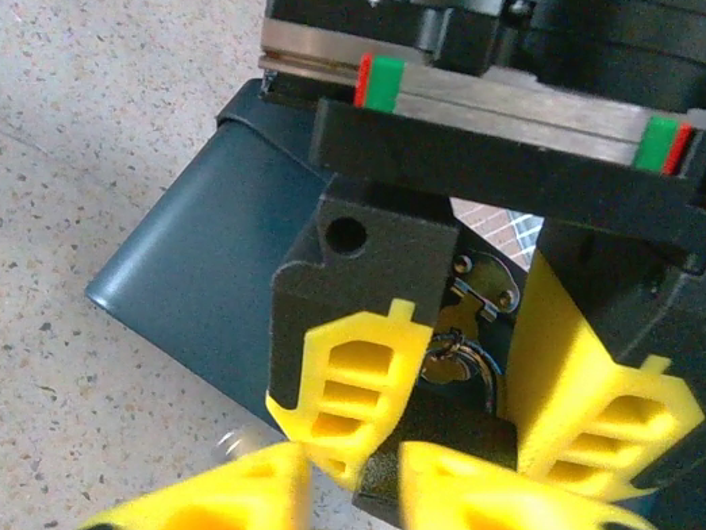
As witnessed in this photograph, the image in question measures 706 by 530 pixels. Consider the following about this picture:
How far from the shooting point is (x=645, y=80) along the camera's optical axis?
0.067m

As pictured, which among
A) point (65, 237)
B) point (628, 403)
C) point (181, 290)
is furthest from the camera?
point (65, 237)

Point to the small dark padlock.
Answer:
(460,445)

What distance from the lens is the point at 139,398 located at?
8.84 inches

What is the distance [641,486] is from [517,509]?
1.74 inches

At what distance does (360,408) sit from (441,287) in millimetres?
33

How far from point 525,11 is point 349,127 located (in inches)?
1.09

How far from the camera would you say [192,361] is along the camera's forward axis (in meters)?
0.127

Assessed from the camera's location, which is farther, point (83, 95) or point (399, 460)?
point (83, 95)

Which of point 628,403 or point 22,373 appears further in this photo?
point 22,373

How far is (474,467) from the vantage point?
0.255ft

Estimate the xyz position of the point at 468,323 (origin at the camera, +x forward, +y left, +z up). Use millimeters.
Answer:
(134, -29, -15)

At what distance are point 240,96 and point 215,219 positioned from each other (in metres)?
0.034

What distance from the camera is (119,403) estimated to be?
0.217m

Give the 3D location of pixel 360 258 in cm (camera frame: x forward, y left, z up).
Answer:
(7.9, -0.1, 0.1)

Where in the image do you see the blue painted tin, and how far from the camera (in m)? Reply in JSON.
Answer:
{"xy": [217, 273], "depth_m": 0.131}

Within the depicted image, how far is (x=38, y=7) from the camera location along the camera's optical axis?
0.265m

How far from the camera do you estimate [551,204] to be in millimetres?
67

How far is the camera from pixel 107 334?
0.225m
